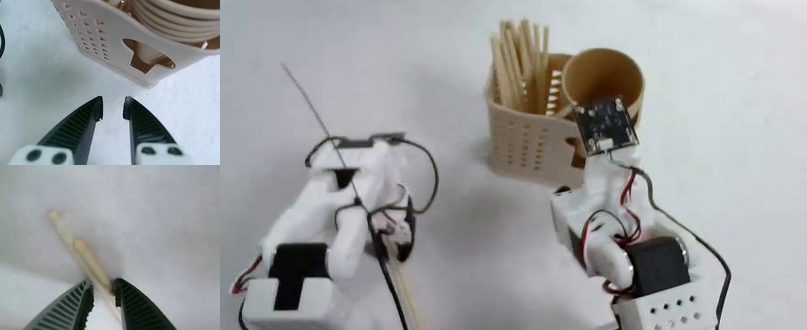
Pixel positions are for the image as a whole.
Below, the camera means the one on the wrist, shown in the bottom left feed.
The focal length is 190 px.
Which one is more in the foreground, the point at (100, 326) or the point at (75, 298)?
A) the point at (100, 326)
B) the point at (75, 298)
Answer:
B)
Does the gap between the lens and the point at (73, 307) exceed 0.2 m?
A) No
B) Yes
Answer:
A)
How far does the camera sit from the point at (102, 286)?
A) 0.132 m
B) 0.253 m
C) 0.937 m
D) 0.487 m
Answer:
A)
depth of the point at (57, 321)
A) 0.062 m
B) 0.136 m
C) 0.091 m
Answer:
C)
depth of the point at (89, 307) relative to the point at (134, 320), how much more
A) 0.023 m
B) 0.002 m
C) 0.011 m
D) 0.005 m
Answer:
A)
Estimate, in the real 3D scene, the distance from the point at (75, 298) to the point at (73, 307). (Unit: meters)
Answer:
0.009 m.
Measure the straight-line distance from the point at (89, 307) to the point at (102, 286).
A) 0.036 m
B) 0.020 m
Answer:
B)
Give an estimate of the distance between the point at (100, 326) and the point at (57, 321).
A) 0.295 m
B) 0.099 m
C) 0.171 m
D) 0.057 m
Answer:
B)
